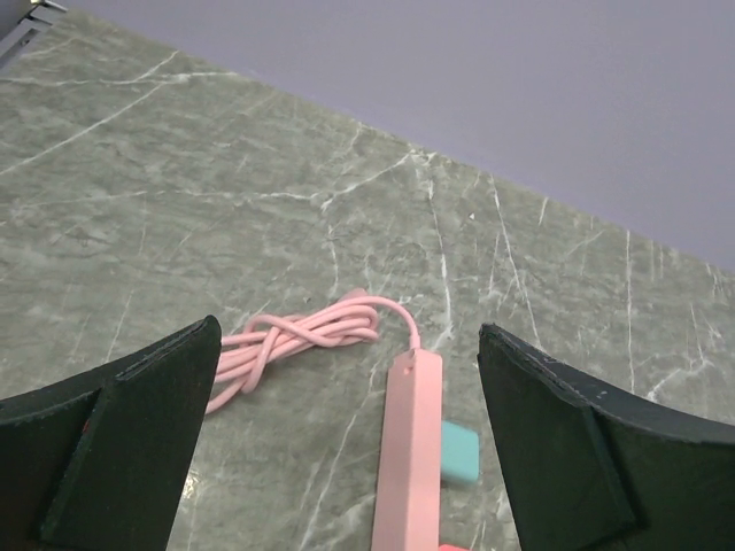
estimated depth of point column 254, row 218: 17.1 in
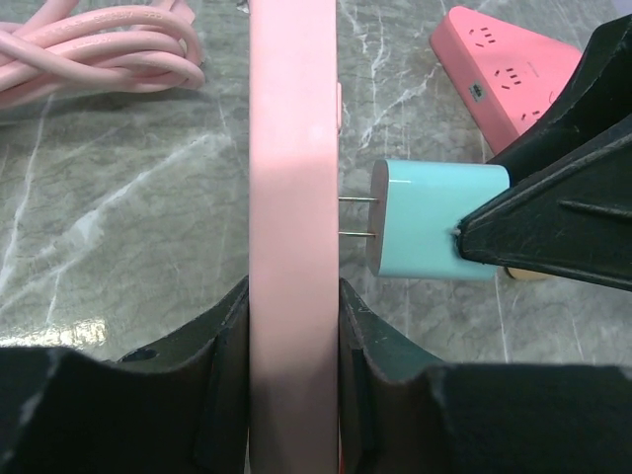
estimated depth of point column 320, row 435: 4.4 in
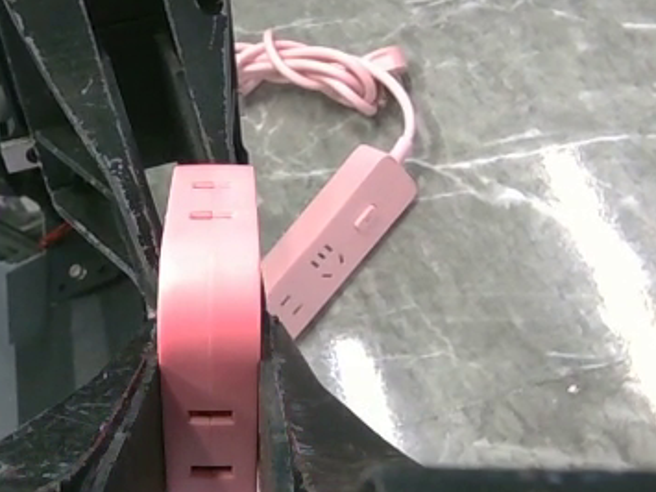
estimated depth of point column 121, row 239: 7.8 in
